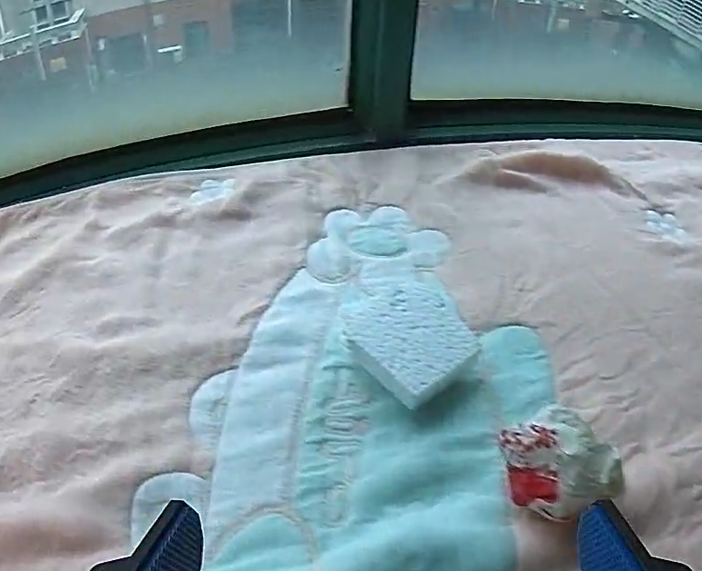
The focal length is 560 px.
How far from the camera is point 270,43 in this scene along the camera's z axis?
17.72 inches

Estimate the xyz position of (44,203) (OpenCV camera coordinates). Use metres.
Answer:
(-0.262, -0.077, 0.427)

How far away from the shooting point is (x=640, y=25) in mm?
510

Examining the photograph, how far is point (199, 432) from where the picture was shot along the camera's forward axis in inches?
11.17

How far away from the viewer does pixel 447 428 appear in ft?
0.934

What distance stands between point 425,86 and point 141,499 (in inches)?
17.06

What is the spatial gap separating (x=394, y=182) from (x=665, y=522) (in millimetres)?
319

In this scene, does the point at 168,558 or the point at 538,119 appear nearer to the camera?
the point at 168,558

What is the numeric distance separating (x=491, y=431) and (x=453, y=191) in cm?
22.0

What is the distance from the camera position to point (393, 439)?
11.03 inches

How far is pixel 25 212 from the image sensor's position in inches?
16.53

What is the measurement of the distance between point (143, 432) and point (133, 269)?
0.443 feet

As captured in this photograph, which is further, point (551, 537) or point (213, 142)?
point (213, 142)

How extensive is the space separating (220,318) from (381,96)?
255 millimetres

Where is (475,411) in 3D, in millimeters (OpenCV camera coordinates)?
(68, 68, 293)

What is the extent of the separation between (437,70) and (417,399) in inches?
13.82

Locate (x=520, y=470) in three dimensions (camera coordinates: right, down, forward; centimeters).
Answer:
(7.7, 8.3, 23.5)

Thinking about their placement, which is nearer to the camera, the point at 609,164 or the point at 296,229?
the point at 296,229

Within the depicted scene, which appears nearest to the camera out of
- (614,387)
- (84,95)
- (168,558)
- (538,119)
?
(168,558)

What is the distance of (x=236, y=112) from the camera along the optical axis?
0.485 meters

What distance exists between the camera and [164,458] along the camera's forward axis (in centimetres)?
27.0

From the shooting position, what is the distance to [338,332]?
0.334 m

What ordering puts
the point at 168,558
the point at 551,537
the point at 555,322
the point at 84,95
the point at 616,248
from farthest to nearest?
1. the point at 84,95
2. the point at 616,248
3. the point at 555,322
4. the point at 551,537
5. the point at 168,558
